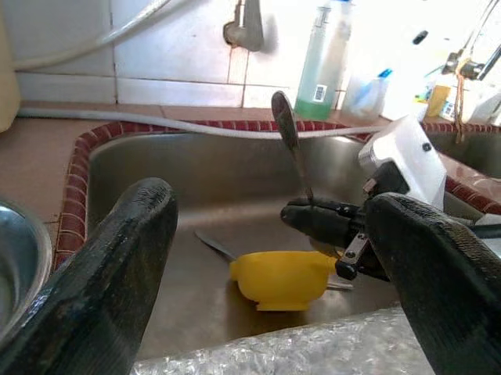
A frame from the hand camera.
In this wrist photo, which way must the red tile strip be shifted sideways to sit at the horizontal centre?
Options: left | right
right

When the red tile strip is moved over to the bowl at [282, 280], does it end up farther from the camera or closer to it?
Options: farther | closer
farther

If the red tile strip at [72, 233] marks the destination, how far should the bubble wrap at [374, 343] travel left/right, up/down and forward/back as the camera sees it?
Options: 6.9 inches left, 1.4 inches up and 3.1 inches forward | 6.9 inches left, 1.4 inches down and 3.1 inches forward | 6.9 inches right, 1.4 inches down and 3.1 inches forward | 6.9 inches right, 1.4 inches up and 3.1 inches forward
6.9 inches left, 1.4 inches up and 3.1 inches forward

From the camera's view, to reach the bowl at [282, 280], which way must the bubble wrap at [374, 343] travel horizontally?
Options: right | left
left

Hey, quick question: would the bowl at [282, 280] be narrow enough for the gripper if the fingers open to 4.3 inches?
Options: No | Yes
Yes

